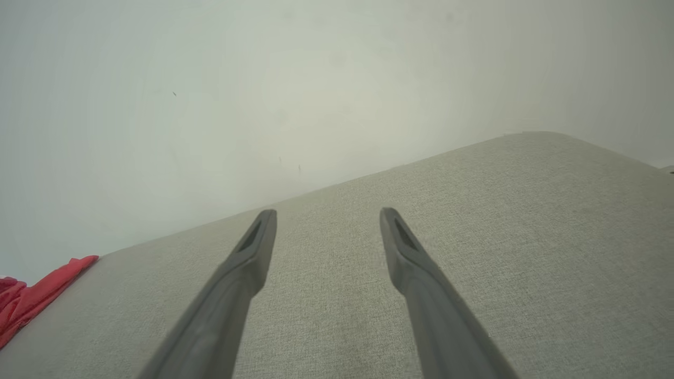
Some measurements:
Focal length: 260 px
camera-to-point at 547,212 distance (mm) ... 256
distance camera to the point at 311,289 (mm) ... 262
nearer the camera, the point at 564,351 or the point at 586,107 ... point at 564,351
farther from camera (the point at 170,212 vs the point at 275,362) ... point at 170,212
